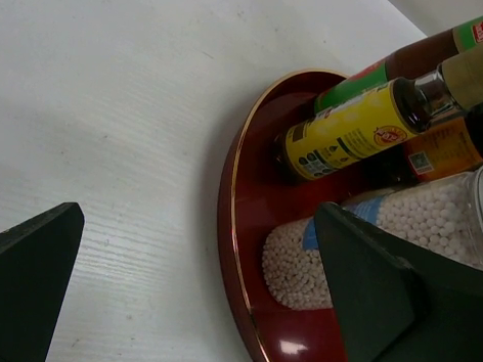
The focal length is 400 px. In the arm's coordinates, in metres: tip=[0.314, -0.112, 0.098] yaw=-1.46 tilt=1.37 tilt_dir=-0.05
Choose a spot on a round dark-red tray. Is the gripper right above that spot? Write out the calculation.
Round dark-red tray: at (295, 348)
Spot straight below the gripper: (105, 253)
Gap right in the picture ≈ 0.137 m
Gap up in the picture ≈ -0.046 m
Picture right, in the arm's axes = (cos(yaw), sin(yaw)) = (cos(-1.46), sin(-1.46)) = (0.111, -0.994)
Picture up, in the arm's axes = (-sin(yaw), cos(yaw)) = (0.994, 0.111)
Move = gap right * picture right + gap up * picture up = 0.137 * (0.111, -0.994) + (-0.046) * (0.994, 0.111) = (-0.031, -0.141) m
Goal = tip + move = (0.314, -0.112) + (-0.031, -0.141) = (0.283, -0.253) m
Length of the move = sqrt((-0.031)^2 + (-0.141)^2) = 0.144 m
Lined up (within 0.02 m)? 0.144 >= 0.02, so no
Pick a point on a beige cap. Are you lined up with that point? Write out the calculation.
Beige cap: at (477, 75)
Spot straight below the gripper: (105, 253)
Gap right in the picture ≈ 0.124 m
Gap up in the picture ≈ 0.078 m
Picture right, in the arm's axes = (cos(yaw), sin(yaw)) = (cos(-1.46), sin(-1.46)) = (0.111, -0.994)
Picture up, in the arm's axes = (-sin(yaw), cos(yaw)) = (0.994, 0.111)
Move = gap right * picture right + gap up * picture up = 0.124 * (0.111, -0.994) + 0.078 * (0.994, 0.111) = (0.091, -0.115) m
Goal = tip + move = (0.314, -0.112) + (0.091, -0.115) = (0.405, -0.227) m
Length of the move = sqrt(0.091^2 + (-0.115)^2) = 0.147 m
Lined up (within 0.02 m)? 0.147 >= 0.02, so no
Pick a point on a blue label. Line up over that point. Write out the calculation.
Blue label: at (365, 207)
Spot straight below the gripper: (105, 253)
Gap right in the picture ≈ 0.109 m
Gap up in the picture ≈ 0.023 m
Picture right, in the arm's axes = (cos(yaw), sin(yaw)) = (cos(-1.46), sin(-1.46)) = (0.111, -0.994)
Picture up, in the arm's axes = (-sin(yaw), cos(yaw)) = (0.994, 0.111)
Move = gap right * picture right + gap up * picture up = 0.109 * (0.111, -0.994) + 0.023 * (0.994, 0.111) = (0.035, -0.106) m
Goal = tip + move = (0.314, -0.112) + (0.035, -0.106) = (0.349, -0.218) m
Length of the move = sqrt(0.035^2 + (-0.106)^2) = 0.112 m
Lined up already (within 0.02 m)? 0.112 >= 0.02, so no
